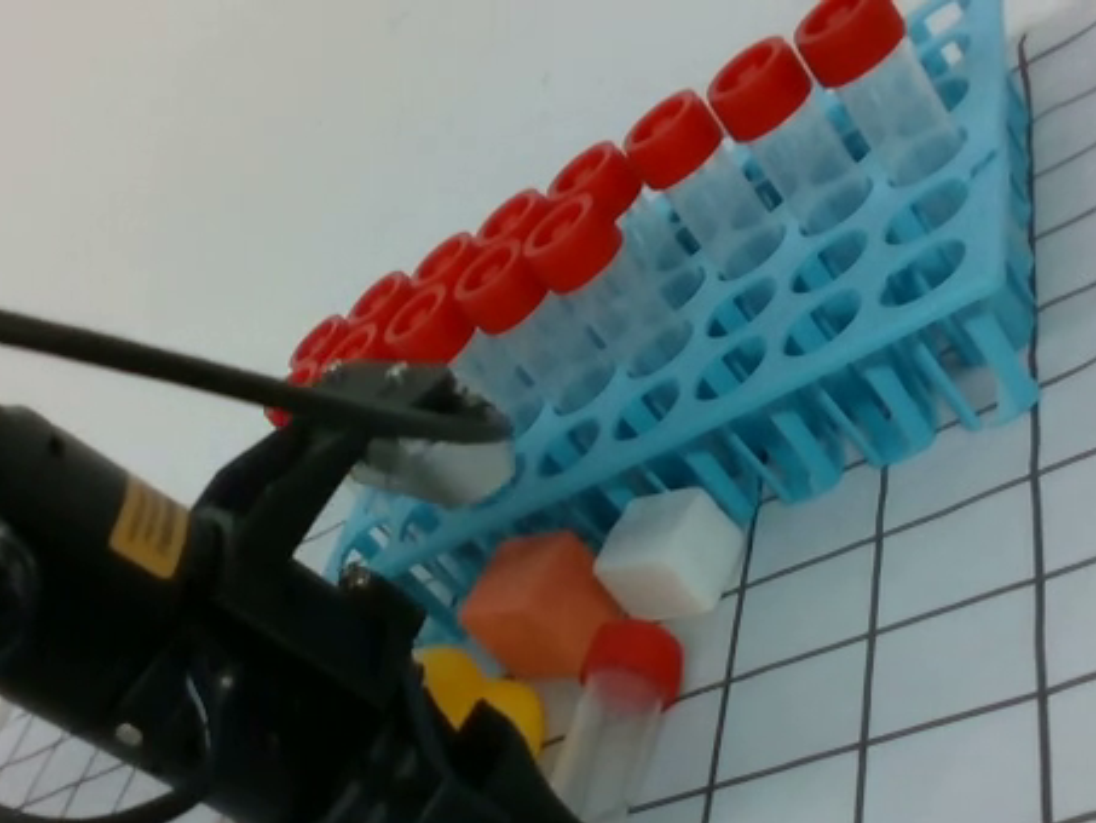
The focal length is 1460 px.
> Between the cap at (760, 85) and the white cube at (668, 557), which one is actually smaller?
The cap
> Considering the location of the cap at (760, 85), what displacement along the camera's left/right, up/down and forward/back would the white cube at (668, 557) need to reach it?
Right by 0.025 metres / up by 0.134 metres / back by 0.009 metres
